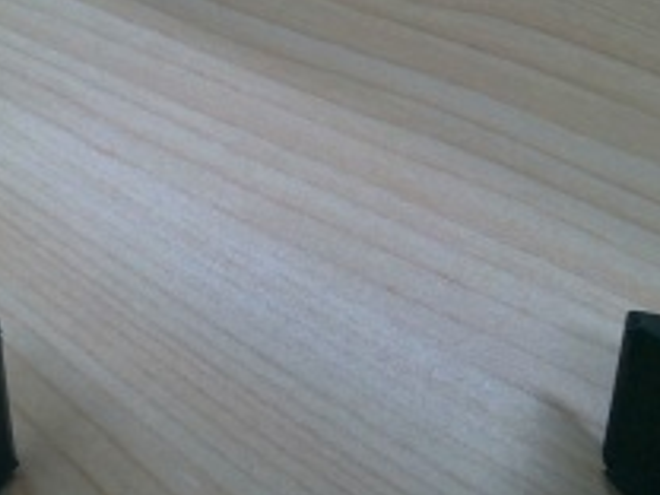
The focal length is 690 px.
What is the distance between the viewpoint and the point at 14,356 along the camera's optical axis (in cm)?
10.2

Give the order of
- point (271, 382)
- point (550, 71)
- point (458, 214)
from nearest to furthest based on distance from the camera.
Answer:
point (271, 382) < point (458, 214) < point (550, 71)

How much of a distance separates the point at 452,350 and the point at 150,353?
0.155ft

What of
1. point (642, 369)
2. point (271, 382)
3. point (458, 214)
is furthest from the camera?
point (458, 214)

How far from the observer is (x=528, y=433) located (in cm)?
10.4

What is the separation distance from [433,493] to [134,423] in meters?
0.044

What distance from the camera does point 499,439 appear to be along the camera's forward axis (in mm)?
103

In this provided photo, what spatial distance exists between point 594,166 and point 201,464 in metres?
0.088

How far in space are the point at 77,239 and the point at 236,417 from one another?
1.64 inches

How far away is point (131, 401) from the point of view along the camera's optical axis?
100 millimetres

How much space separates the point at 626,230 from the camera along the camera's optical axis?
0.414 feet

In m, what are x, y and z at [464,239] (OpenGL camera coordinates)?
(0.022, 0.001, -0.122)

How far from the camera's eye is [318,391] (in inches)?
4.10

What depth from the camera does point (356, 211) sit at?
123 millimetres

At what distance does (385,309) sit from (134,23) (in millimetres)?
81

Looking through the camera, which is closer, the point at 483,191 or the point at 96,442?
the point at 96,442

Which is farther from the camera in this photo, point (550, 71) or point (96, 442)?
point (550, 71)

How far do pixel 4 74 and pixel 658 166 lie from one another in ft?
0.410

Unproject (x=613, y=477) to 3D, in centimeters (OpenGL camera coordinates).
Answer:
(3.9, -3.2, -9.9)

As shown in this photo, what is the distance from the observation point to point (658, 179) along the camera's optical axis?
13.3cm

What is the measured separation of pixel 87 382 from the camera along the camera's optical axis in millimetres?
101

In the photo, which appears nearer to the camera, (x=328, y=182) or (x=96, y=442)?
(x=96, y=442)

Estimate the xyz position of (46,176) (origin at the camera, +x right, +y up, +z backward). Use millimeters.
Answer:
(-51, 13, -120)
